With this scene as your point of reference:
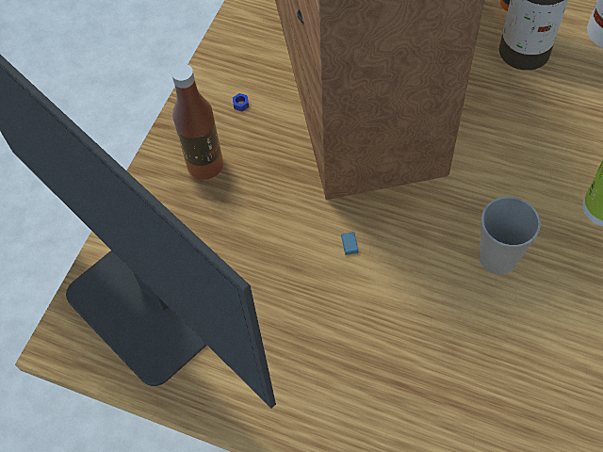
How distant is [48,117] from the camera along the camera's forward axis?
883 mm

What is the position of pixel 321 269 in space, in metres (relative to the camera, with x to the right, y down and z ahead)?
(0.031, 0.066, 1.277)

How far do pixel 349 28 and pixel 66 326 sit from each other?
1.988 feet

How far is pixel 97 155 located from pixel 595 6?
973mm

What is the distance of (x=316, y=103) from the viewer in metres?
1.26

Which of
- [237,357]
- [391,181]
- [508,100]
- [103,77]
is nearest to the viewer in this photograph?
[237,357]

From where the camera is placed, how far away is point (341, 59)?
1054 mm

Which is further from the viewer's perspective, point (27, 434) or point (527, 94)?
point (27, 434)

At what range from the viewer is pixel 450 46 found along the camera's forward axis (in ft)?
3.52

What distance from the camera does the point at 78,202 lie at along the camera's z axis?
1.10 metres

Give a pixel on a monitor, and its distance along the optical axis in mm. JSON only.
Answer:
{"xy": [141, 248], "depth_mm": 980}

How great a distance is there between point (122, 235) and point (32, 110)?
18.7 cm

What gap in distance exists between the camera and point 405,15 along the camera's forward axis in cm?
100.8

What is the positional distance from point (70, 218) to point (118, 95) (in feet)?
1.47

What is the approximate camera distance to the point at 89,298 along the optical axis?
1258 mm

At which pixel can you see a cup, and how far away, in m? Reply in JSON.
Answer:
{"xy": [509, 229], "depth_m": 1.253}

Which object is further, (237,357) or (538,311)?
(538,311)

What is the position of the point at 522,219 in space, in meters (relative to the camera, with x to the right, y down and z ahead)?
(0.319, -0.009, 1.220)

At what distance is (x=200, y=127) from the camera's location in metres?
1.25
